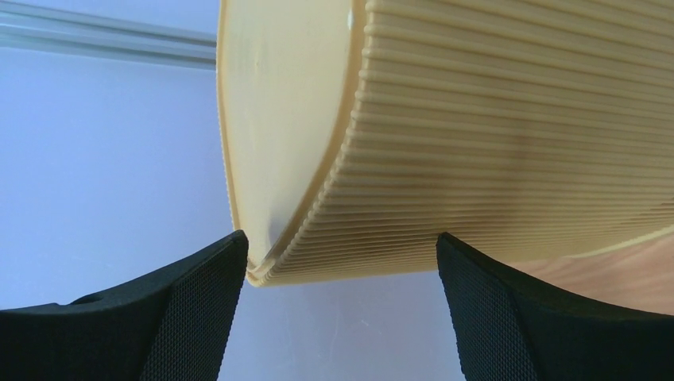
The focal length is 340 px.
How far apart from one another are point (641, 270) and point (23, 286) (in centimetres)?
50.4

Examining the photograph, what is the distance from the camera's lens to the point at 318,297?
375mm

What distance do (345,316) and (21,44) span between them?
0.436 m

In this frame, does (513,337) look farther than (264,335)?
No

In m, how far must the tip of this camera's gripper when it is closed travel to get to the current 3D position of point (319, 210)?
0.042

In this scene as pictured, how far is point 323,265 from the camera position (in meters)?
0.145

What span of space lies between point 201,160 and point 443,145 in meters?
0.335

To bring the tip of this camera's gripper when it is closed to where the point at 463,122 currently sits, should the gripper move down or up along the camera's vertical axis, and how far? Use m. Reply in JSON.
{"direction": "up", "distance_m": 0.038}

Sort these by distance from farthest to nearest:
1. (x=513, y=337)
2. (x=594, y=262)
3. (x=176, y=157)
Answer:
(x=176, y=157) > (x=594, y=262) > (x=513, y=337)

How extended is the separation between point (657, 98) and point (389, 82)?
9.6 cm

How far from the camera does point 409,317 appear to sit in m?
0.410

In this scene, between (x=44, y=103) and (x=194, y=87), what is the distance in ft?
0.467

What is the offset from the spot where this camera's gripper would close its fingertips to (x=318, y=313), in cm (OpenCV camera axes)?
(-2.6, 11.0, 21.9)

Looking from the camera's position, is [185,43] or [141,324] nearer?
[141,324]

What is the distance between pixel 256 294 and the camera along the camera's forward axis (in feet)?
1.146

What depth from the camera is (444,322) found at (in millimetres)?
428

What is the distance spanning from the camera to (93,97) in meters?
0.355

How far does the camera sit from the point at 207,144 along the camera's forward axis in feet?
1.270

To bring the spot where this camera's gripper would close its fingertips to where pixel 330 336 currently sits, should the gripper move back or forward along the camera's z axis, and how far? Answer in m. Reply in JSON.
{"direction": "forward", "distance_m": 0.215}

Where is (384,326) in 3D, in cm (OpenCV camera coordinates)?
(4.7, 15.2, 39.3)

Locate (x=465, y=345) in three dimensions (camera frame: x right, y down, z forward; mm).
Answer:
(41, 51, 115)

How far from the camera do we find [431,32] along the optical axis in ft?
0.265

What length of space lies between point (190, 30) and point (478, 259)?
0.424 m

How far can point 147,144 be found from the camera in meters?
0.359

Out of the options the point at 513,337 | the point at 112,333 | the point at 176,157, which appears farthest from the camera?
the point at 176,157

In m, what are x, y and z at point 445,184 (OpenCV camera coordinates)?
(0.034, -0.003, 0.113)
